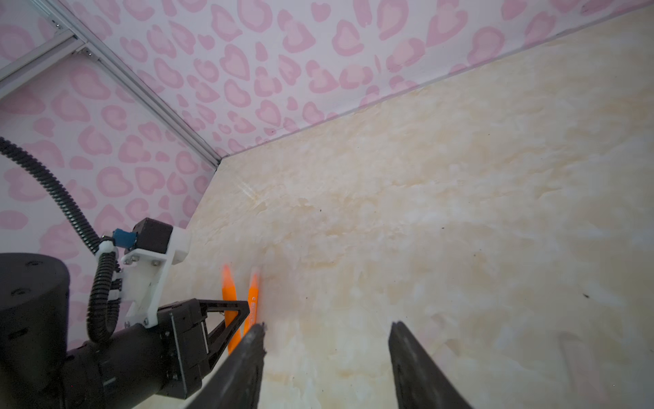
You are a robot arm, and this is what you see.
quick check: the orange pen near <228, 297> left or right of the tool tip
Left.
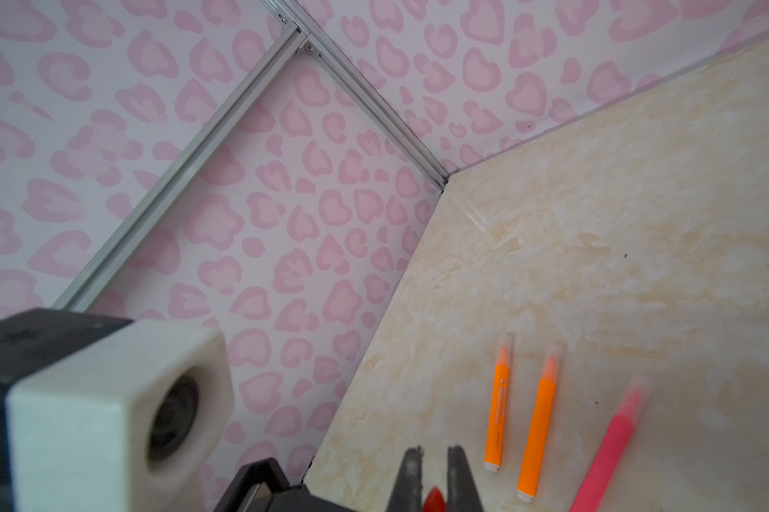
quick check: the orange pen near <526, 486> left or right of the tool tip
Right.
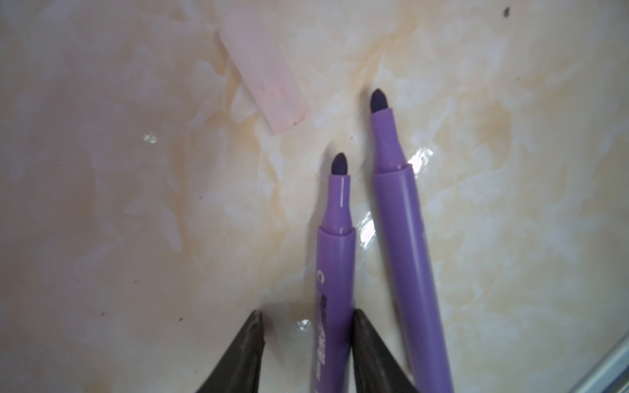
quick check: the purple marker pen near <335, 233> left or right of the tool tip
Right.
